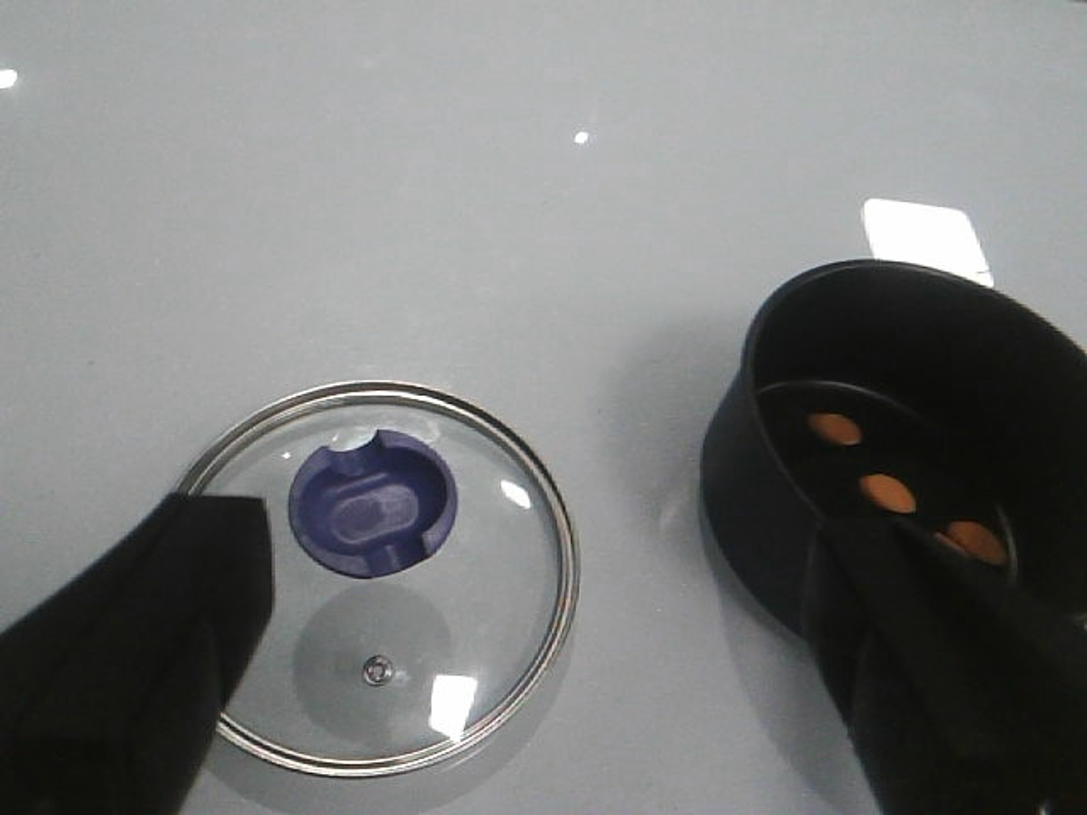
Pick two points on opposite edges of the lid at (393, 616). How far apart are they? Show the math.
Real size ≈ 17.1 cm
Endpoints: (354, 383), (419, 766)
Apparent size = √((419 − 354)² + (766 − 383)²) = 388 px
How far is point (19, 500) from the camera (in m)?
0.345
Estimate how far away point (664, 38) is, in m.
0.629
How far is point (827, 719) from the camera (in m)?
0.343
